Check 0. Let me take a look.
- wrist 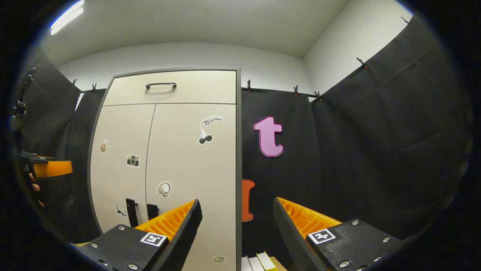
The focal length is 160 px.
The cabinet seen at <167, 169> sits 39.0 cm from the camera.
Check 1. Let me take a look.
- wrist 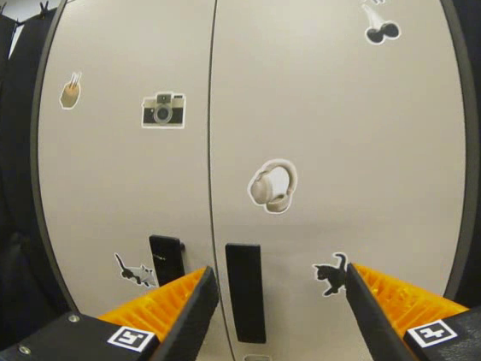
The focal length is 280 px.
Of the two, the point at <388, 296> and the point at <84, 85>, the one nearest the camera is the point at <388, 296>.
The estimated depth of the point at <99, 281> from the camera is 31.1 cm.
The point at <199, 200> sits 26.7 cm from the camera.
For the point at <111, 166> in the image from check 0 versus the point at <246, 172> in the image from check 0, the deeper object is the point at <246, 172> in the image from check 0.
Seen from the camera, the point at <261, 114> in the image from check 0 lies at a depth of 114.3 cm.
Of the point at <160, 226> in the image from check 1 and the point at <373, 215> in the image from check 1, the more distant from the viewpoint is the point at <160, 226> in the image from check 1.
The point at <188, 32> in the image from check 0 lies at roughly 157.9 cm from the camera.
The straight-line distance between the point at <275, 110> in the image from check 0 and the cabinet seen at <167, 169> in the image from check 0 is 97.6 cm.
